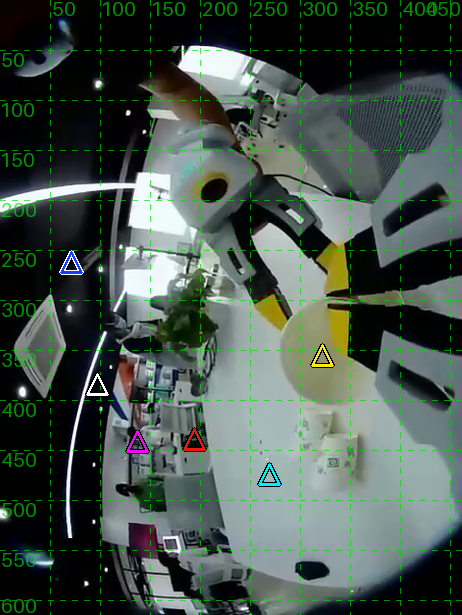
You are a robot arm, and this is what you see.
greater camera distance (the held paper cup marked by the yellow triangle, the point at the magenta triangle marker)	the point at the magenta triangle marker
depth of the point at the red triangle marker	2.53 m
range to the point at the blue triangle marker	2.92 m
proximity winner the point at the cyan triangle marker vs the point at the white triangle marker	the point at the cyan triangle marker
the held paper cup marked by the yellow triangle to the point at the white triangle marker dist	6.24 m
